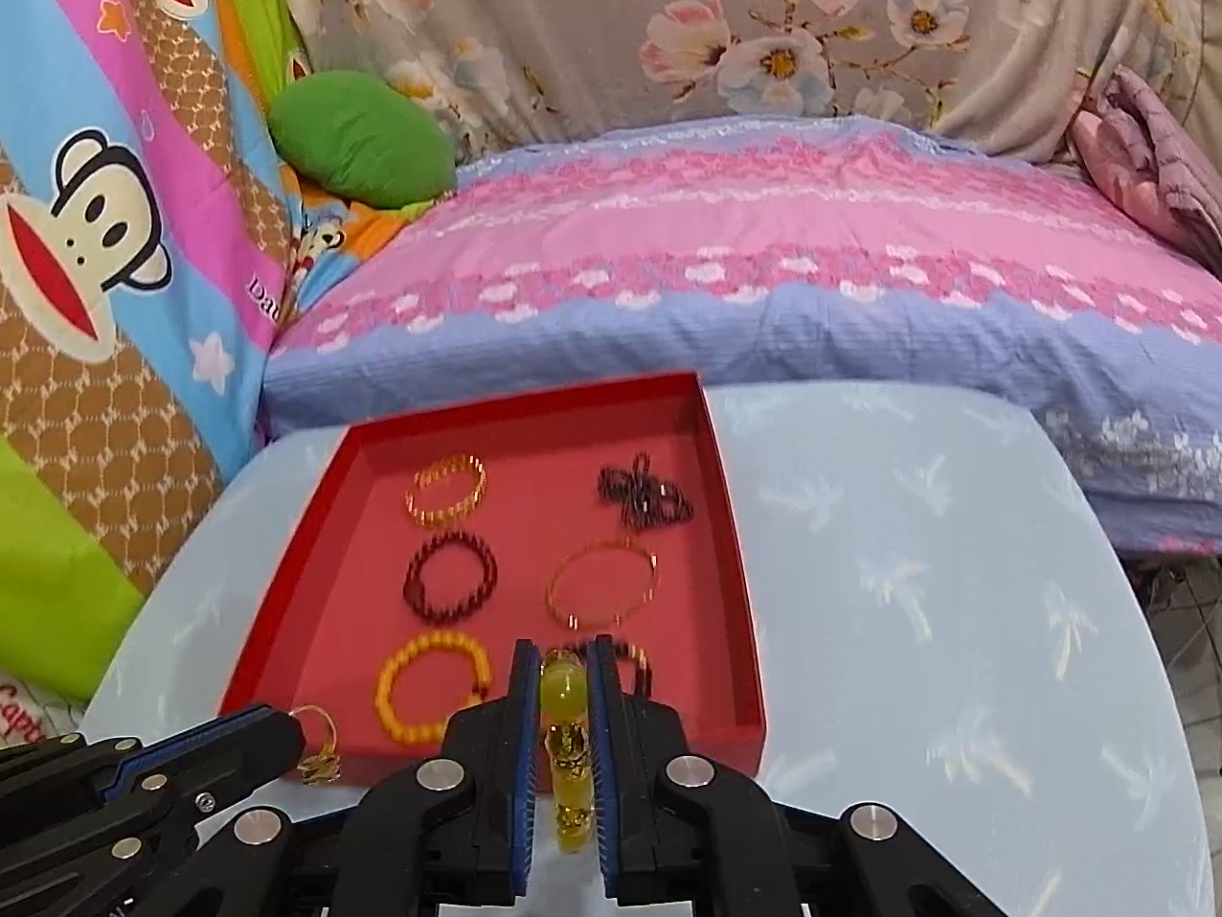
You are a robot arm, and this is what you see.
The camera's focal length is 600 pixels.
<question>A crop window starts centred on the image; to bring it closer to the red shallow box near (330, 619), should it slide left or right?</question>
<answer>Left</answer>
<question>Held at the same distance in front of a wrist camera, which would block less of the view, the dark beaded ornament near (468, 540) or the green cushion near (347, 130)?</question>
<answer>The dark beaded ornament</answer>
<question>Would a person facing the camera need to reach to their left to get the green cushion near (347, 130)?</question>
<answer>No</answer>
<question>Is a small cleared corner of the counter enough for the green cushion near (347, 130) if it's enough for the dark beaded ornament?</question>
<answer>No</answer>
